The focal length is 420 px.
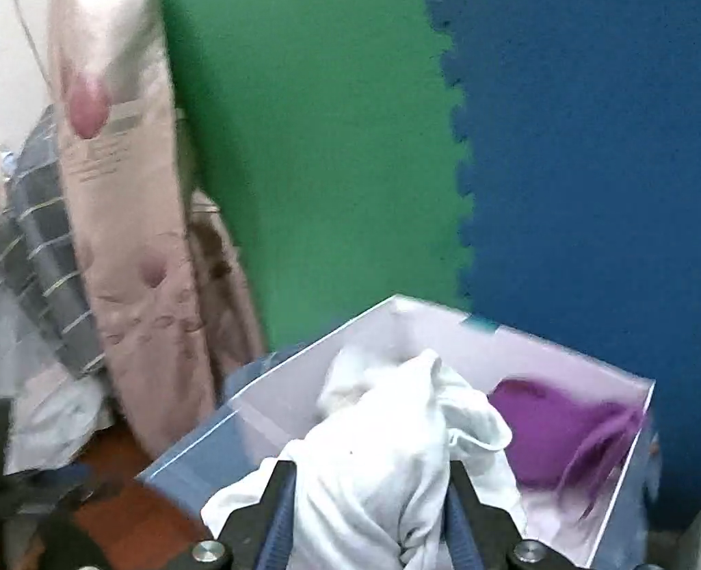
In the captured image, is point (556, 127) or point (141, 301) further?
point (141, 301)

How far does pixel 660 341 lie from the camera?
0.408 meters

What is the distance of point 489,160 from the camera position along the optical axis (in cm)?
49.1

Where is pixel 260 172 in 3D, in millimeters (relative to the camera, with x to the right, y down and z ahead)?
(-172, -222, 781)

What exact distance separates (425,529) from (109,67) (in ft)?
2.918

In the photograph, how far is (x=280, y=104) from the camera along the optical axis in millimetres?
678

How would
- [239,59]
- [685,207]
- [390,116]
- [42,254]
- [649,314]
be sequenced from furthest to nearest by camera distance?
[42,254], [239,59], [390,116], [649,314], [685,207]

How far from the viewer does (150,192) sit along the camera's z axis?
0.756 meters

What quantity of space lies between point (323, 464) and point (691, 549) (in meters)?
0.446

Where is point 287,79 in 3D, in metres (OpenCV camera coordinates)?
(-0.106, -0.352, 0.643)

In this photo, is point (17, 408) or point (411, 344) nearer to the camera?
point (411, 344)

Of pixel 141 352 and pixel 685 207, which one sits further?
pixel 141 352

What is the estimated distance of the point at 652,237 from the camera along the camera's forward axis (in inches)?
15.09

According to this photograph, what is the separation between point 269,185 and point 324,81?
245 millimetres

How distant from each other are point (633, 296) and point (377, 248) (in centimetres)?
39.1

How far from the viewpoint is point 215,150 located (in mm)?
851

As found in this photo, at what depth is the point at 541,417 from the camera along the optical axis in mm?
290

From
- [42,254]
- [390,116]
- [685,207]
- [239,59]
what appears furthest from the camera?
[42,254]

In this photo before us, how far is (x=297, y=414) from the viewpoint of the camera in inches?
15.11

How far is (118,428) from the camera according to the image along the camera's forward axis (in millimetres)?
1138

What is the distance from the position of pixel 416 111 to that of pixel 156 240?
559 mm

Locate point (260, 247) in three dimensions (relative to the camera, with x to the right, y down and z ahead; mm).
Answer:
(-188, -82, 870)
